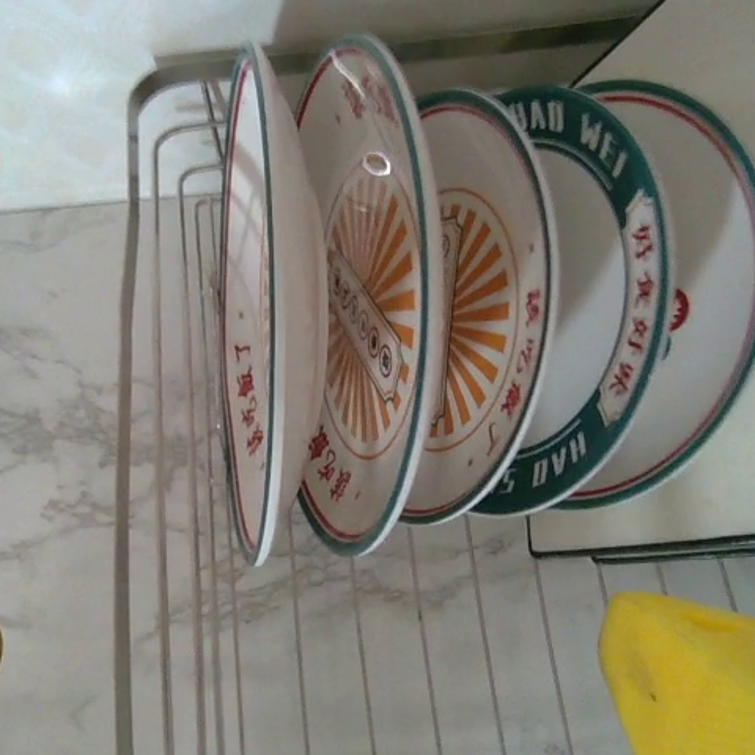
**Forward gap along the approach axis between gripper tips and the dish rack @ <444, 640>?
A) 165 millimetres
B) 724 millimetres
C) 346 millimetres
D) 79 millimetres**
A) 165 millimetres

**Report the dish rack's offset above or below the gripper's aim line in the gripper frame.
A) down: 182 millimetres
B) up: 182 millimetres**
A) down: 182 millimetres

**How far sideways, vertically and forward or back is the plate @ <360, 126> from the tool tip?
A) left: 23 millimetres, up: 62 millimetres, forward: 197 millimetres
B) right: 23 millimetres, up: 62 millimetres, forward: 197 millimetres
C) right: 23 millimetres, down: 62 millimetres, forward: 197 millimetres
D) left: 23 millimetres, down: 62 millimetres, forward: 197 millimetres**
B) right: 23 millimetres, up: 62 millimetres, forward: 197 millimetres

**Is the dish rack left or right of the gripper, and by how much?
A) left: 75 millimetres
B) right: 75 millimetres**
B) right: 75 millimetres

